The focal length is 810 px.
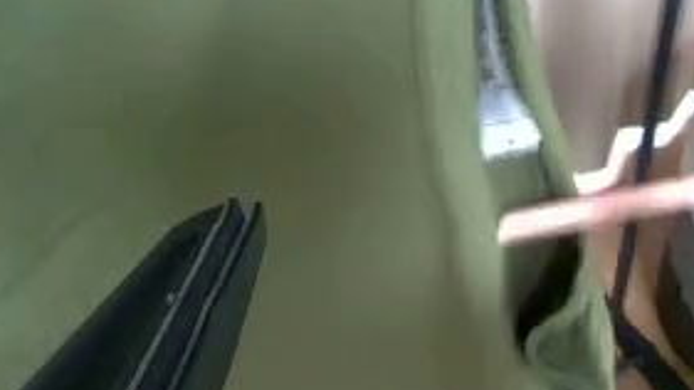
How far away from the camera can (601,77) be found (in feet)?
3.910

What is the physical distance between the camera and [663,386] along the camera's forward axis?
1250mm

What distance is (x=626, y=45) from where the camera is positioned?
1167 millimetres

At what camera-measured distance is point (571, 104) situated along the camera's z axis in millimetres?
1212
